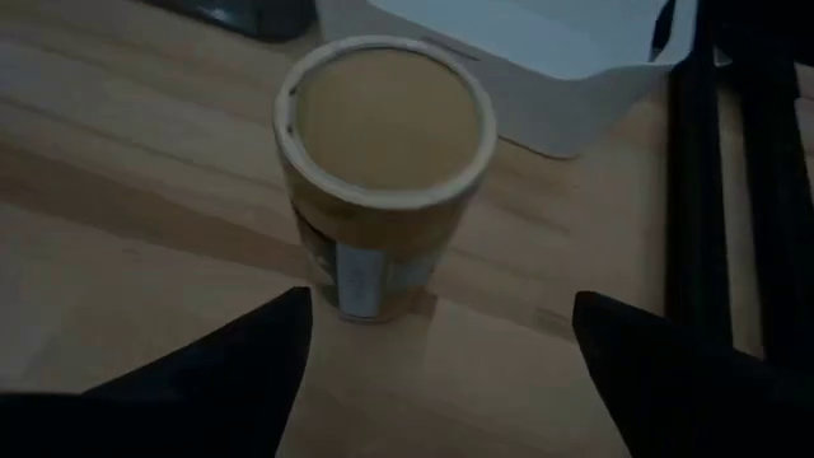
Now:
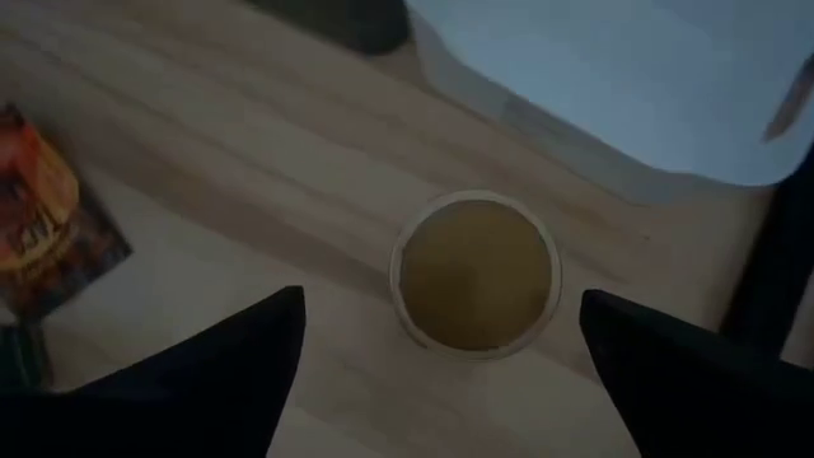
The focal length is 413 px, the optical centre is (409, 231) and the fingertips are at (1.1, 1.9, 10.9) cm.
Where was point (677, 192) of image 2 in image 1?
[592, 116]
